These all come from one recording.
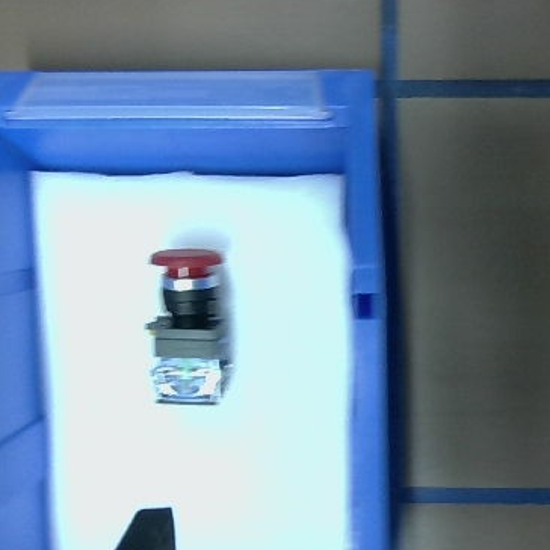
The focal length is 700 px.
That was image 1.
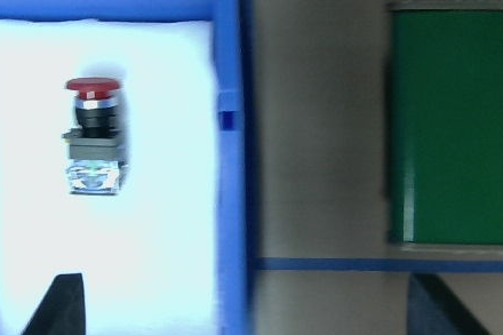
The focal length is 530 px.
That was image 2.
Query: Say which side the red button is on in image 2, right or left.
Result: left
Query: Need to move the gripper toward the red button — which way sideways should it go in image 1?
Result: left
